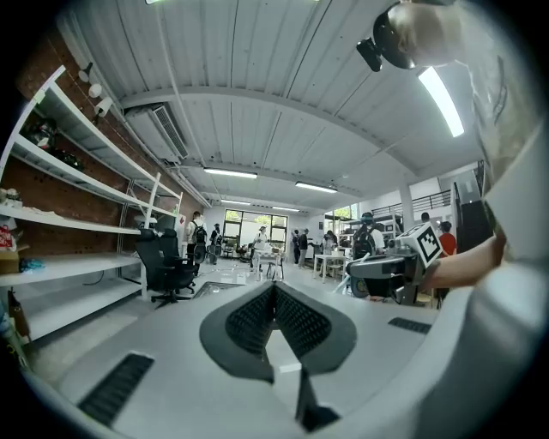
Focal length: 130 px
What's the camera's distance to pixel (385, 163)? 2.27 meters
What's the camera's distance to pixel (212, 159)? 2.82 meters
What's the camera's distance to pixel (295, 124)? 1.81 meters
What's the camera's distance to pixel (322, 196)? 4.73 meters
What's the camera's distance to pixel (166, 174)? 2.73 meters
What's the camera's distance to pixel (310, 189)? 4.24 meters
